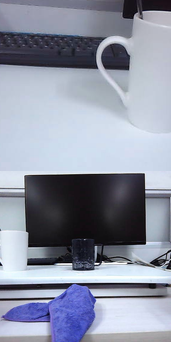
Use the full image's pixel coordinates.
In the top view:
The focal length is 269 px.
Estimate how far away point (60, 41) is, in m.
0.52
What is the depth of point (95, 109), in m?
0.36
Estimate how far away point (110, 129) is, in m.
0.32
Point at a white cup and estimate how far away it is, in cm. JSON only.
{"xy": [167, 70], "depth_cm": 27.6}
